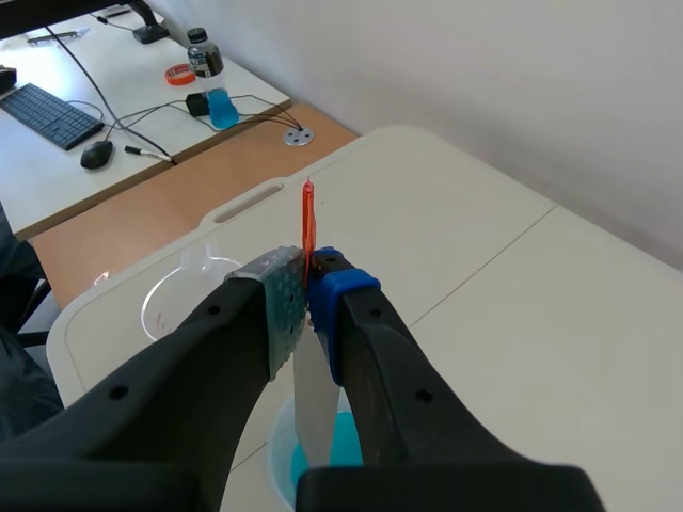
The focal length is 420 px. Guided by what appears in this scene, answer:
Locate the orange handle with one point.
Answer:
[310,212]

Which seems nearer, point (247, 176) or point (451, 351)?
point (451, 351)

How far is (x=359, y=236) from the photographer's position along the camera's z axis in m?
0.494

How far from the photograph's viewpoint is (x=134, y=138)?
1.021 metres

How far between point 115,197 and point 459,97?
29.03 inches

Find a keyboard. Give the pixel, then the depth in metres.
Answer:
(48, 111), 1.111 metres

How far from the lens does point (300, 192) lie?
0.545m

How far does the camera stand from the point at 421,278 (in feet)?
1.473

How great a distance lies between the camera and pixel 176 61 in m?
1.273

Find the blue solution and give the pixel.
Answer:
(345, 446)

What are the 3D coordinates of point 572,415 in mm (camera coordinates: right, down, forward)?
(190, 137, 350)

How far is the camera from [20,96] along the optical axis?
117.6 cm

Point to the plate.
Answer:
[313,467]

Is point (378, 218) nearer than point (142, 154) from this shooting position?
Yes

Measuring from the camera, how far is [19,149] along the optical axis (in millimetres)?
1031

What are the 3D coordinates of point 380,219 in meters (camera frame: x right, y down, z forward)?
(0.040, -0.042, 0.508)

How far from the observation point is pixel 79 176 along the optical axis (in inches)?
37.19

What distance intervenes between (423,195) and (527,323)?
0.204m

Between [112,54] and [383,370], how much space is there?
1626 millimetres

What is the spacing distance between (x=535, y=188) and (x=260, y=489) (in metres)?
0.592
